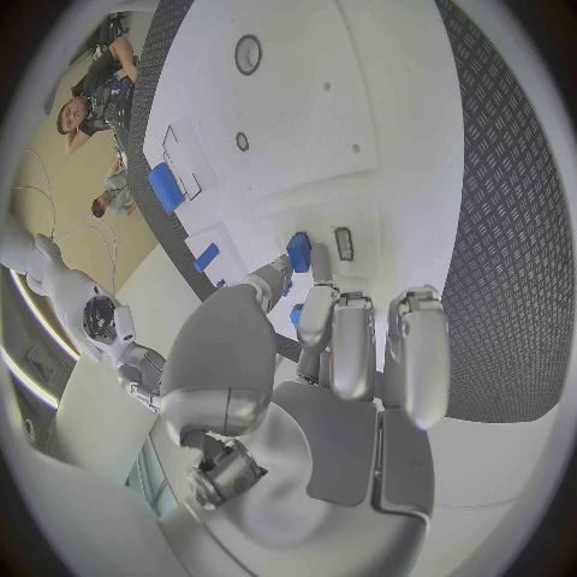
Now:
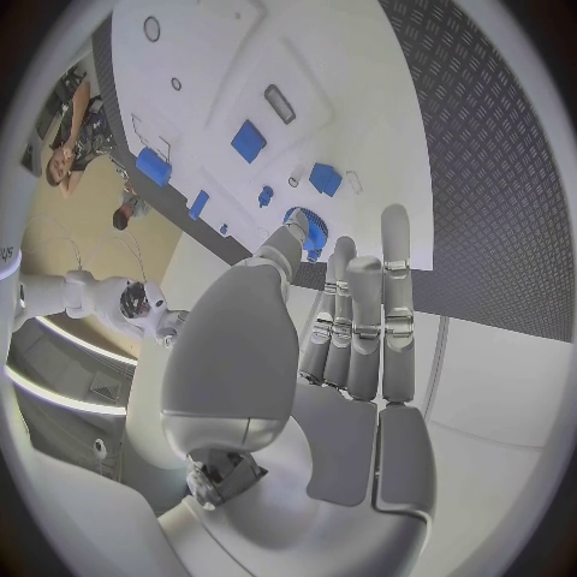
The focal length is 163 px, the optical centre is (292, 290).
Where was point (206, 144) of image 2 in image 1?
[240, 212]
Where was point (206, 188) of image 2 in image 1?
[218, 243]
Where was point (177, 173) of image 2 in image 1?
[190, 210]
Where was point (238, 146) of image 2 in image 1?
[291, 253]
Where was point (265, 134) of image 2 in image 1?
[314, 250]
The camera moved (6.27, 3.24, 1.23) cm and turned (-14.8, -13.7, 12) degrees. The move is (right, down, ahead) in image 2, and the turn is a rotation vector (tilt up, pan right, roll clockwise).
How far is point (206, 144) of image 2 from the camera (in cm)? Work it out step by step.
Same point in image 1: (240, 212)
Lens distortion: too large to triangulate
Depth by eye ≈ 14.3 cm
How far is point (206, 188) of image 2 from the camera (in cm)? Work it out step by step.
Same point in image 1: (218, 243)
Lens distortion: too large to triangulate
Depth by eye ≈ 20.3 cm
